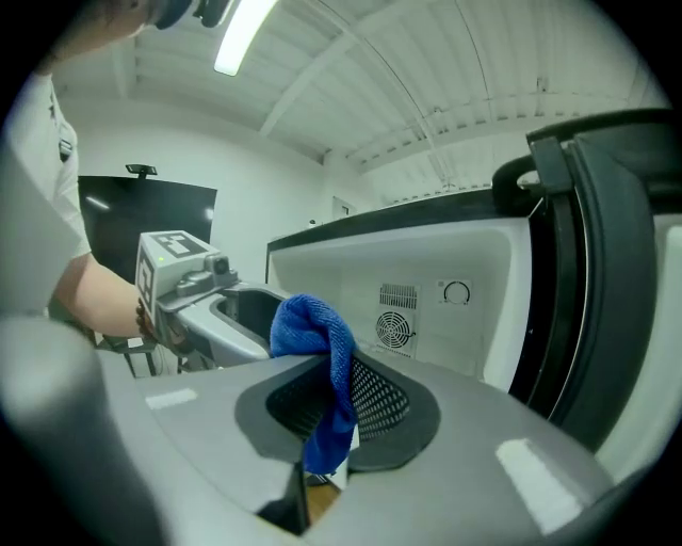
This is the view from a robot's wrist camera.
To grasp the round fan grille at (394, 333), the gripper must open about 81 mm.
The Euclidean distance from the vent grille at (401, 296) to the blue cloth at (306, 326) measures 284 mm.
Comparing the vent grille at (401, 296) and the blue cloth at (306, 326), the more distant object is the vent grille.
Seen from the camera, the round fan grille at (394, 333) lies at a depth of 327 mm.
